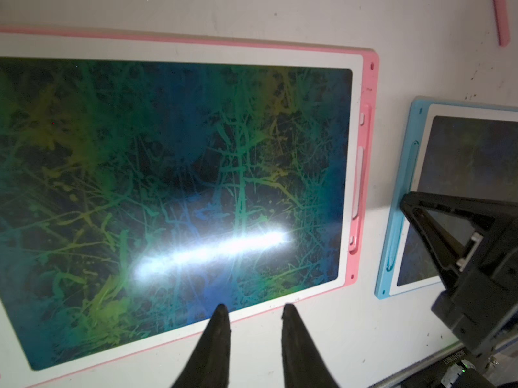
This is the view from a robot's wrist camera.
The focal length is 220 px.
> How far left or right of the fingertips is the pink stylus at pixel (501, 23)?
0.224 metres to the right
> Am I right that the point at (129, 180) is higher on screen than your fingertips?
Yes
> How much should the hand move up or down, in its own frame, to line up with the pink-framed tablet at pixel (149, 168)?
0.041 metres up
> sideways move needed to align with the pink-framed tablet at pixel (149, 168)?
0.065 metres to the left
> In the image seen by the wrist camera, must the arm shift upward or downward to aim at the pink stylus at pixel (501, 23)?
Up
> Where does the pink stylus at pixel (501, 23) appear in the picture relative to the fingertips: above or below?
Above
